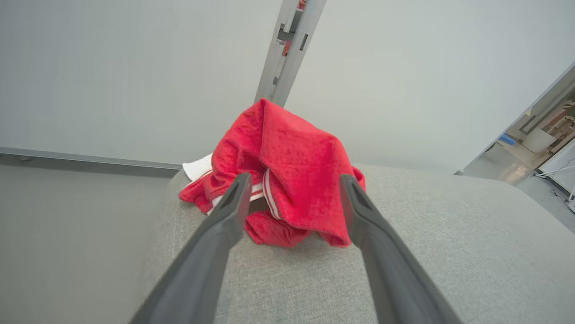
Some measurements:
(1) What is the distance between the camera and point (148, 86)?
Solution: Point (148, 86) sits about 48.0 centimetres away.
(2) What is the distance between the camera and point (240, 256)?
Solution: Point (240, 256) sits about 21.5 centimetres away.
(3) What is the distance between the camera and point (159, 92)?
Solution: Point (159, 92) sits about 49.3 centimetres away.
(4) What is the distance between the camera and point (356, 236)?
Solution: Point (356, 236) sits about 8.6 centimetres away.
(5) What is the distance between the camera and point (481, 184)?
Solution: Point (481, 184) sits about 59.8 centimetres away.
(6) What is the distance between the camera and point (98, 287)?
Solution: Point (98, 287) sits about 41.9 centimetres away.
